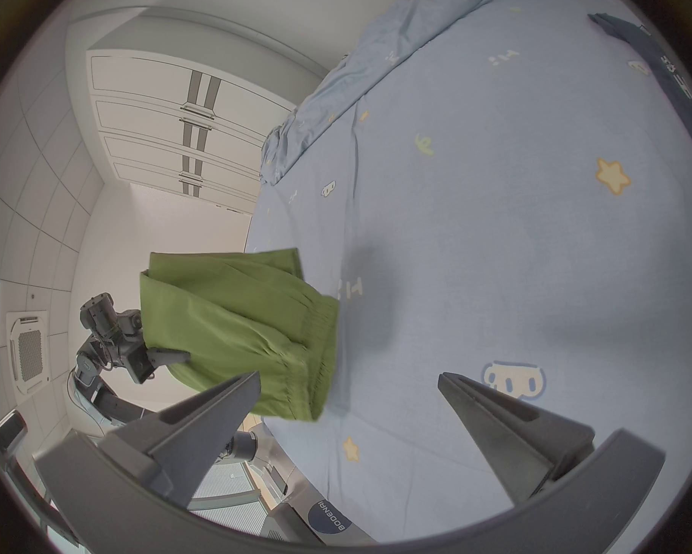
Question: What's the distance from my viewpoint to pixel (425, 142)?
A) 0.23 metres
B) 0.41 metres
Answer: A

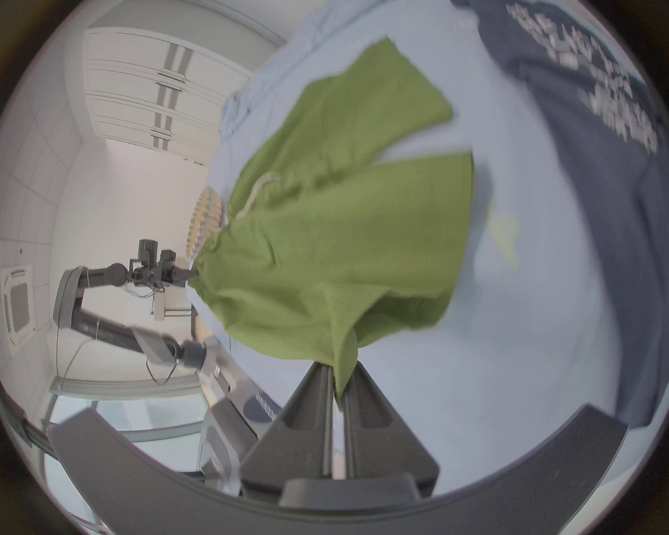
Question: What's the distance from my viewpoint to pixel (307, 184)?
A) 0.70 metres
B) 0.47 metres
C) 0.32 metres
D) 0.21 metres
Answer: D

